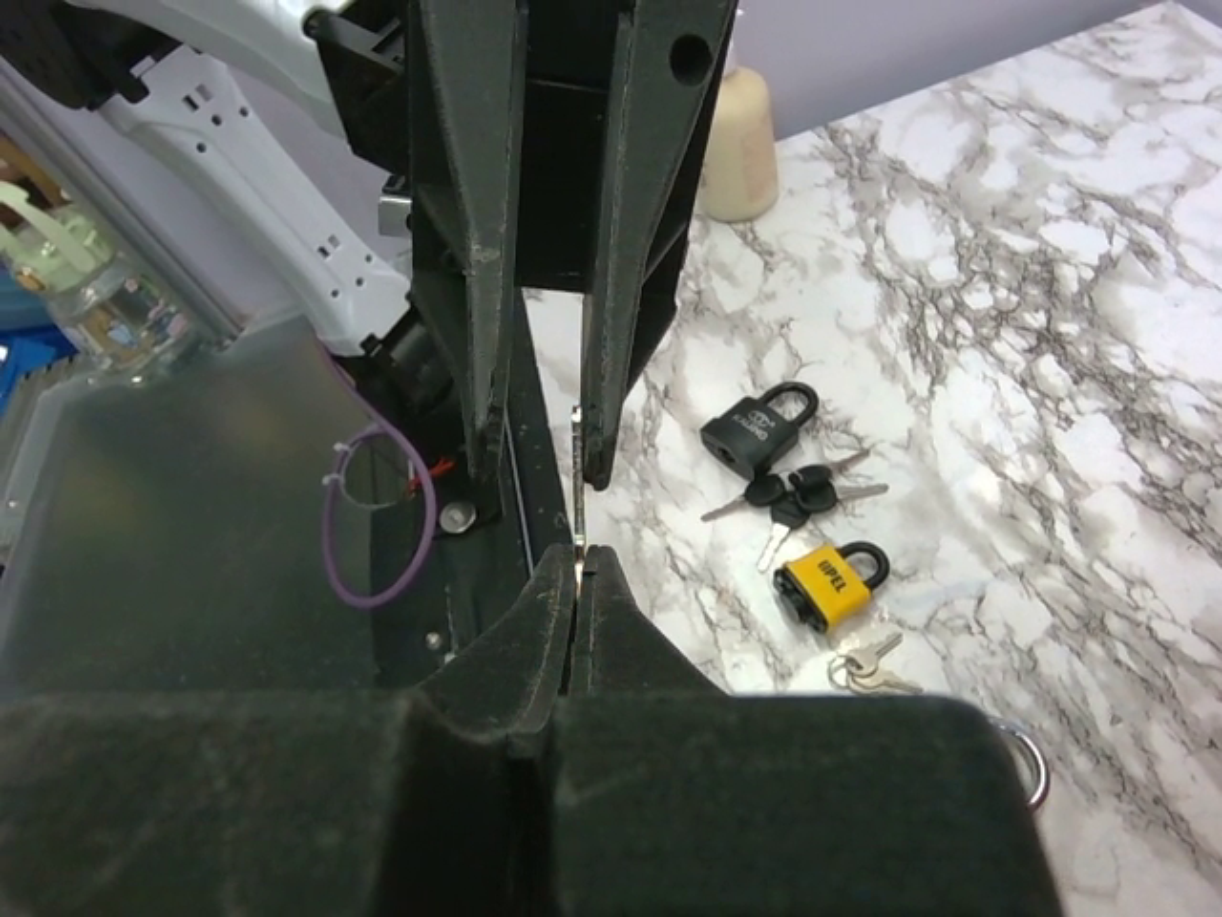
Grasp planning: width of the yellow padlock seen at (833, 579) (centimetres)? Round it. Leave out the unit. 4
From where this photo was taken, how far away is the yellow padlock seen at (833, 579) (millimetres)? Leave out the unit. 463
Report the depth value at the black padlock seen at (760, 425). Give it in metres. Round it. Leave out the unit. 0.54
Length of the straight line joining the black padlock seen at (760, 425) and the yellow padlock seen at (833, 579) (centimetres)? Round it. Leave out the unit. 13
